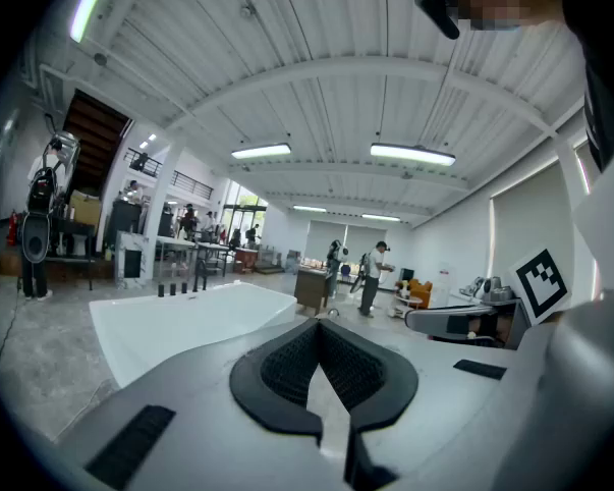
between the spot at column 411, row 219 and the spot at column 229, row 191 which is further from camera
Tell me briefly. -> Probably the spot at column 229, row 191.
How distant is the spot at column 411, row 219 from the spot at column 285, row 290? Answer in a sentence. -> I'd say 16.0 feet.
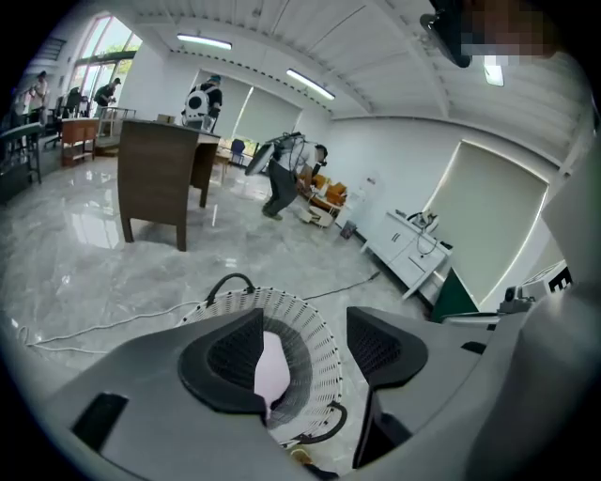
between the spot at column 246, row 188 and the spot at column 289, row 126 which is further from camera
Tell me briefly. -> Probably the spot at column 289, row 126.
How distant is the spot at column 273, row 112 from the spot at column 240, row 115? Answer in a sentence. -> I'd say 3.3 feet.
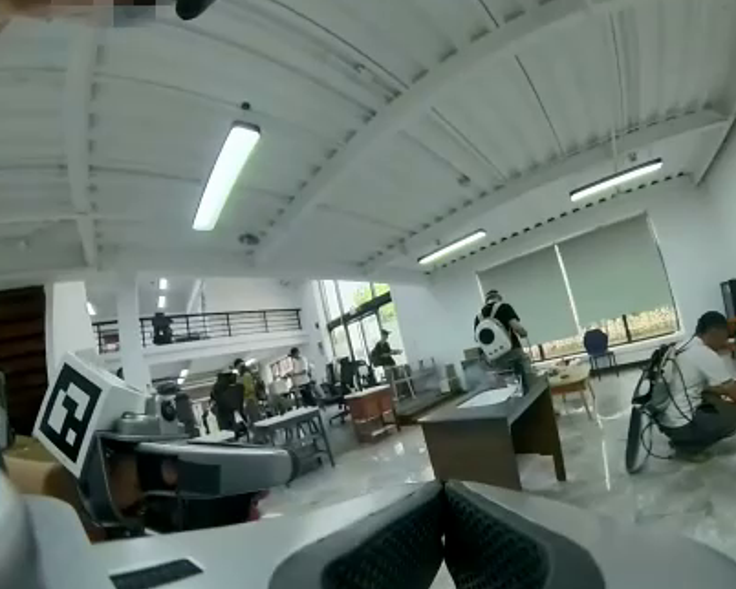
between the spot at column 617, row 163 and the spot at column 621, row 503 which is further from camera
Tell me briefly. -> Probably the spot at column 617, row 163.
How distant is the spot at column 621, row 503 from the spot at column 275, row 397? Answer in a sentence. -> I'd say 14.0 feet.
